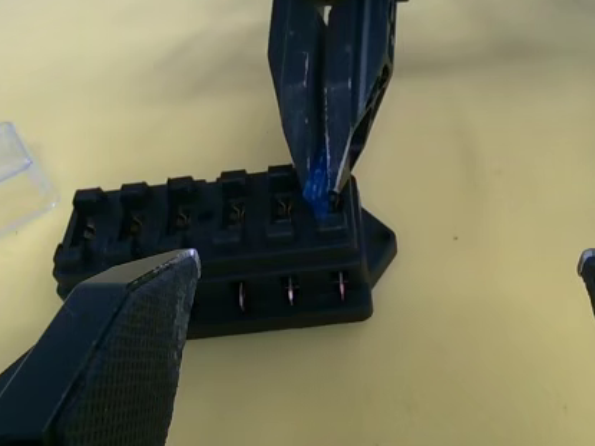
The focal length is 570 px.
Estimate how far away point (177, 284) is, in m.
0.094
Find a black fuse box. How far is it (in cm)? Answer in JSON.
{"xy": [281, 267], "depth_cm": 15.1}
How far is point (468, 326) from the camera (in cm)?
16.0
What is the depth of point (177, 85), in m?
0.255
